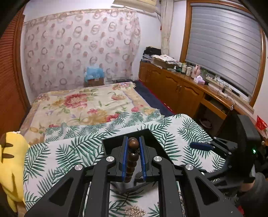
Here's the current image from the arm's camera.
(1) Is it the case that the wooden cabinet @ (175, 86) lies farther from the camera than the black open box @ (150, 134)? Write 1 for yes and 0 for no.
Solution: 1
(2) The spot at pixel (143, 26) closer than the floral bed @ (80, 101)? Write 1 for yes and 0 for no.
Solution: 0
(3) How far away from the viewer does the spot at pixel (117, 49) sit? Tell me briefly.
Solution: Approximately 168.7 cm.
(4) Of the spot at pixel (109, 97) and the spot at pixel (209, 115), which one is farther from the camera? Tell me briefly.
Solution: The spot at pixel (209, 115) is deeper.
(5) Is the spot at pixel (180, 141) less than 20 cm away from where the picture was taken? Write 1 for yes and 0 for no.
Solution: 0
